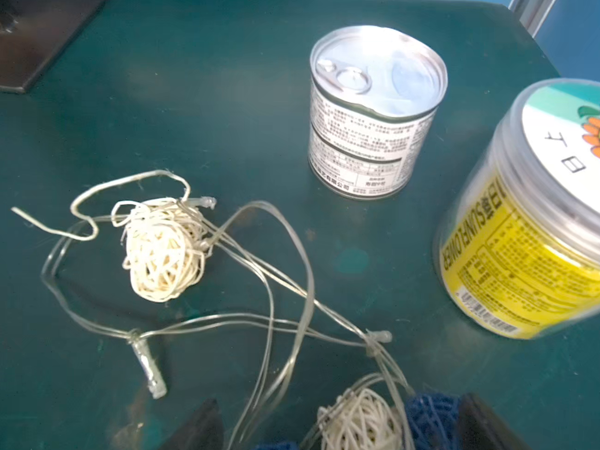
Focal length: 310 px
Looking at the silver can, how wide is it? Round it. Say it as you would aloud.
Seven centimetres
